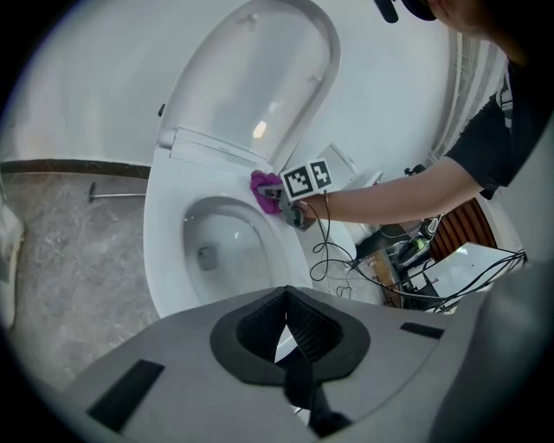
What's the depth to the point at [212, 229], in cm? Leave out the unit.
44.0
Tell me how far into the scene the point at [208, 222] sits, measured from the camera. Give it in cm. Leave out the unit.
41.9
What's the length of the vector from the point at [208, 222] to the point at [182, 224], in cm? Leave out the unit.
22.5
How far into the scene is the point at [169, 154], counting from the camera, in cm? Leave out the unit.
23.2
